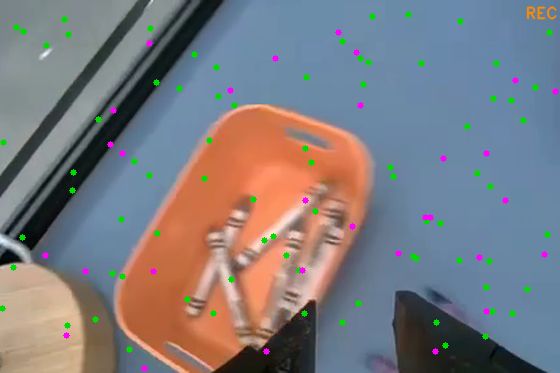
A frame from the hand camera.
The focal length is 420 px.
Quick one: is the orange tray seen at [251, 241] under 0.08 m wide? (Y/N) N.
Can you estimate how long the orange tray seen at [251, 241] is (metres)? It comes to about 0.156 m.
